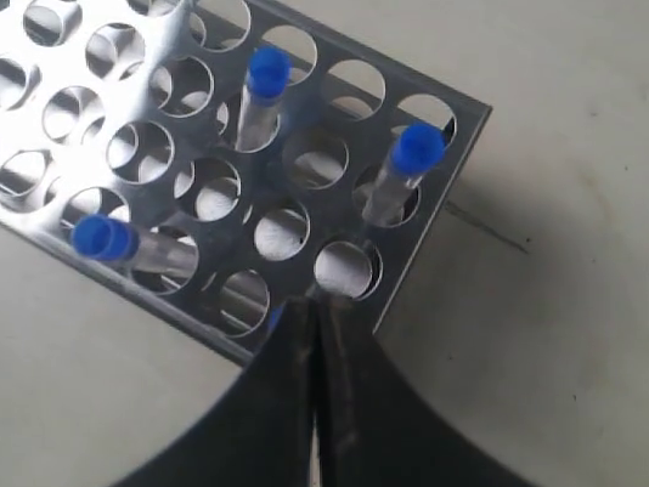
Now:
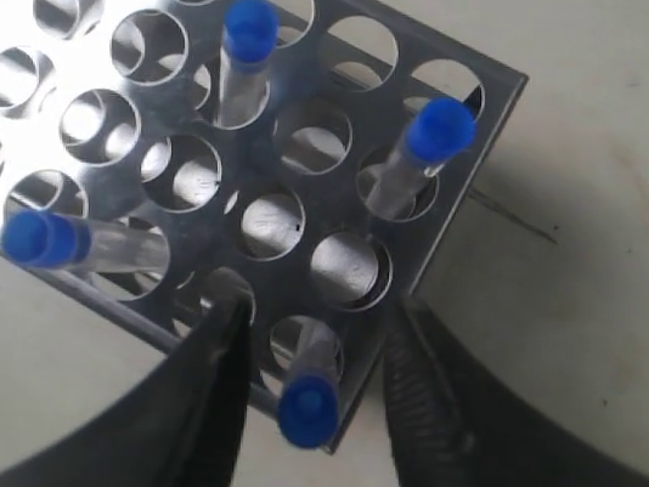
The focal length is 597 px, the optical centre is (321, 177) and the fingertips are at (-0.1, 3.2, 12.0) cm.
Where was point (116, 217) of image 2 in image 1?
[152, 226]
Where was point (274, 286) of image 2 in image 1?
[284, 282]
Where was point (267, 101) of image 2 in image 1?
[278, 130]
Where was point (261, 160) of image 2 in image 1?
[274, 177]
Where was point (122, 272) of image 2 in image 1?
[153, 272]
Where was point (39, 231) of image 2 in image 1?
[102, 231]
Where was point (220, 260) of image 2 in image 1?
[239, 262]
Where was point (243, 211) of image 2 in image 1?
[257, 222]
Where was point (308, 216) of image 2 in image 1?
[312, 223]
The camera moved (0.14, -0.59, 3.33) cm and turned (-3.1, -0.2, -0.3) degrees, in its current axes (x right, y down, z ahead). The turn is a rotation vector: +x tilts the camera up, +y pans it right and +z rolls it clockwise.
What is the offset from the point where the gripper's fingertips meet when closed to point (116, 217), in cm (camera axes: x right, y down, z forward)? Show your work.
Same point in image 1: (152, 226)
Lens distortion: small
With the camera's turn undone = (152, 226) rotated by (3.1, 0.2, 0.3) degrees = (155, 193)
Parallax in x = 155 - 116 = 39 px
Pixels from centre = 155 - 321 = -166 px
Depth = (focal length * move right - pixels from centre * move ahead) / parallax = (597 * 0.14 - (-166) * 3.33) / 39 = (83.58 - (-552.78)) / 39 = 636.36 / 39 = 16.3 cm
Right of the camera = (x - centre x) * depth / focal length = (116 - 321) * 16.3 / 597 = -5.6 cm
Down from the camera = (y - centre y) * depth / focal length = (217 - 177) * 16.3 / 597 = 1.1 cm
Offset = (right, down, depth) - fingertips = (-5.6, 1.1, 16.3) - (-0.1, 3.2, 12.0) = (-5.5, -2.1, 4.3) cm
Between the fingers? no
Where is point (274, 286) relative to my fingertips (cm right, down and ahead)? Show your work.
Same point in image 1: (284, 282)
Lens distortion: small
With the camera's turn undone = (284, 282) rotated by (3.1, 0.2, 0.3) degrees = (286, 249)
Parallax in y = 249 - 286 = -37 px
Pixels from centre = 249 - 177 = 72 px
Depth = (focal length * move down - pixels from centre * move ahead) / parallax = (597 * (-0.59) - 72 * 3.33) / (-37) = (-352.23 - 239.76) / (-37) = -591.99 / (-37) = 16.0 cm
Right of the camera = (x - centre x) * depth / focal length = (274 - 321) * 16.0 / 597 = -1.3 cm
Down from the camera = (y - centre y) * depth / focal length = (286 - 177) * 16.0 / 597 = 2.9 cm
Offset = (right, down, depth) - fingertips = (-1.3, 2.9, 16.0) - (-0.1, 3.2, 12.0) = (-1.2, -0.3, 4.0) cm
Between the fingers? no
